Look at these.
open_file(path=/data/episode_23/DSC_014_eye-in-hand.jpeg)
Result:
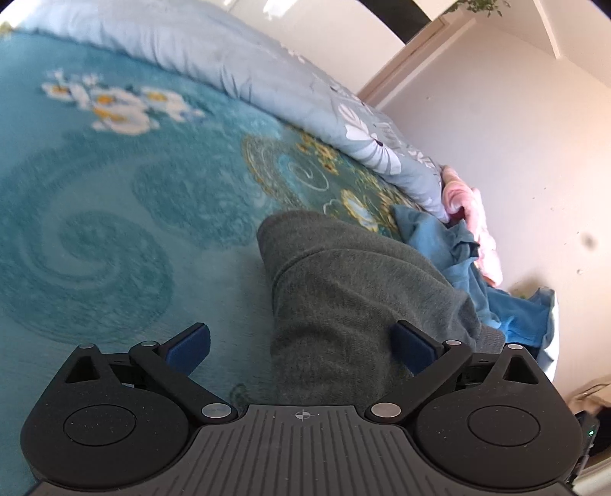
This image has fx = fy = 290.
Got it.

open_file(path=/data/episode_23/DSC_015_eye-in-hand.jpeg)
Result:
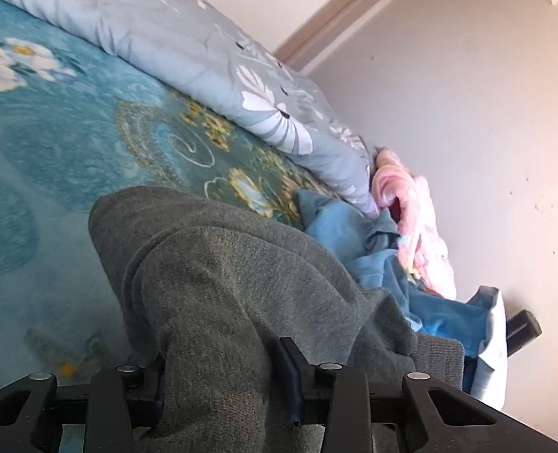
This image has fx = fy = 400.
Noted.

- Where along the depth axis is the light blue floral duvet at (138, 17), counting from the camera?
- 21.2 inches
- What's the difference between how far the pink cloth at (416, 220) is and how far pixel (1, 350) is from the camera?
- 29.2 inches
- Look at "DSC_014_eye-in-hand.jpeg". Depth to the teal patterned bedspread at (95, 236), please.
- 5.8 inches
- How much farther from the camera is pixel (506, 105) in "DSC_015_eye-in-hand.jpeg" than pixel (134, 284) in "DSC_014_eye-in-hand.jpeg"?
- 76.9 inches
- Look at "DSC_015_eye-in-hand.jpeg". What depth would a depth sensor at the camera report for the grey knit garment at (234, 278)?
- 5.8 inches
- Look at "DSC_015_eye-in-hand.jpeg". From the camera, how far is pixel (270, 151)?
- 28.2 inches
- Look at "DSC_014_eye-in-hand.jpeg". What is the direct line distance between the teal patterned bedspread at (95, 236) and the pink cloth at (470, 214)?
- 33.4 inches
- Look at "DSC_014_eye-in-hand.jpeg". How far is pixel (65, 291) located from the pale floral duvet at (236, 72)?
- 16.8 inches
